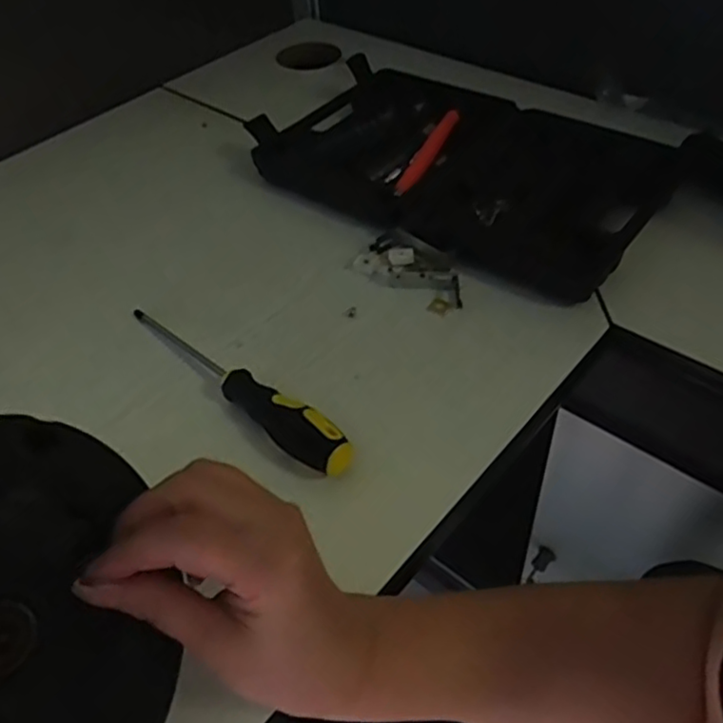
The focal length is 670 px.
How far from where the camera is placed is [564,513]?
0.725m

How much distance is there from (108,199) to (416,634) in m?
0.506

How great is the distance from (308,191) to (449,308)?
19.3 cm

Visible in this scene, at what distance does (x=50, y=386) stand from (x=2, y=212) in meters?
0.259

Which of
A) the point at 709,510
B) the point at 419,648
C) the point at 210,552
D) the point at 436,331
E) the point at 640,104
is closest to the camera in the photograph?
the point at 210,552

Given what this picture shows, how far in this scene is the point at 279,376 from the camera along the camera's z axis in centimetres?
46.8

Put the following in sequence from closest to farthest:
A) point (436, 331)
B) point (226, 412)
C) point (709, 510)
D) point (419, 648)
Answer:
1. point (419, 648)
2. point (226, 412)
3. point (436, 331)
4. point (709, 510)

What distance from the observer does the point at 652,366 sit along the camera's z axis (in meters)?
0.478

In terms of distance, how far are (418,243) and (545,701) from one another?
340mm

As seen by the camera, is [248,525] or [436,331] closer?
[248,525]

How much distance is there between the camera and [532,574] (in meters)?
0.790

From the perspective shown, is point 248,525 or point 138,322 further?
point 138,322

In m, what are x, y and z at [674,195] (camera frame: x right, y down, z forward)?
(0.261, -0.139, 0.561)

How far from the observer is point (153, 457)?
0.433 metres

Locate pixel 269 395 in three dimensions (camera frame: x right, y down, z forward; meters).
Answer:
(-0.058, 0.021, 0.427)

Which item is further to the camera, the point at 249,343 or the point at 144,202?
the point at 144,202

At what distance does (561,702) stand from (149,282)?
0.412 m

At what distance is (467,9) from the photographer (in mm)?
774

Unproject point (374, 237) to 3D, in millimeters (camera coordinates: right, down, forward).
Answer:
(10, -101, 547)

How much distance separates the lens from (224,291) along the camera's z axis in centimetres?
52.4

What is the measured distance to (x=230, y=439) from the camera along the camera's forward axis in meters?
0.431

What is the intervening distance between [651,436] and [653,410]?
0.135 feet

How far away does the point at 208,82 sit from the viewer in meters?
0.810
